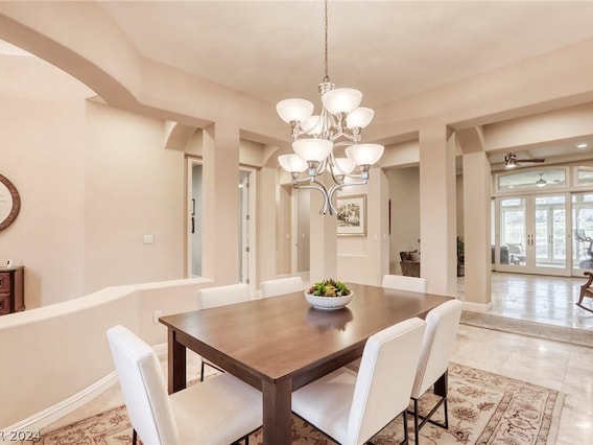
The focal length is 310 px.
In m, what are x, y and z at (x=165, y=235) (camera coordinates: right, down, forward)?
(-1.82, 0.18, 4.47)

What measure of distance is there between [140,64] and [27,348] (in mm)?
2390

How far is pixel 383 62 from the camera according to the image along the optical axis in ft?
9.69

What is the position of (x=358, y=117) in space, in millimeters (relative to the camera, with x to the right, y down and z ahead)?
(434, -726, 2159)

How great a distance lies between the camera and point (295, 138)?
225cm

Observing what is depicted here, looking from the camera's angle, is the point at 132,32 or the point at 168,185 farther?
the point at 168,185

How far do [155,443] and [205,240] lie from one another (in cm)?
248

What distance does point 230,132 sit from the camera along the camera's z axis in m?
3.57

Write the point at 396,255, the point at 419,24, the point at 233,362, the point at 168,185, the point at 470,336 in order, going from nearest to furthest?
the point at 233,362 → the point at 419,24 → the point at 470,336 → the point at 168,185 → the point at 396,255

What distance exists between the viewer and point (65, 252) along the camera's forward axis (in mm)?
3854

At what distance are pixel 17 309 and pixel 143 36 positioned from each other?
323 centimetres

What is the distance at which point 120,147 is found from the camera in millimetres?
4137

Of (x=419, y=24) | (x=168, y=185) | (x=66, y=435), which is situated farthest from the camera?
(x=168, y=185)

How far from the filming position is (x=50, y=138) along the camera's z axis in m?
3.85

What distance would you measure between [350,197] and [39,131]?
5.10 metres

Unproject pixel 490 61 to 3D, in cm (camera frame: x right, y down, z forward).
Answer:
(184, -153, 290)

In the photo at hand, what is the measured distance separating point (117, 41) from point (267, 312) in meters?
2.35

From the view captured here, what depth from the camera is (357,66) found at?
3.03 m

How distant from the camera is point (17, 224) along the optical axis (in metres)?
3.73

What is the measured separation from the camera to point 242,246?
5867 mm

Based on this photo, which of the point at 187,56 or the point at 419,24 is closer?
the point at 419,24

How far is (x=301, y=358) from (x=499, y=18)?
279 centimetres

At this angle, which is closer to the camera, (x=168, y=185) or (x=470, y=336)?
(x=470, y=336)
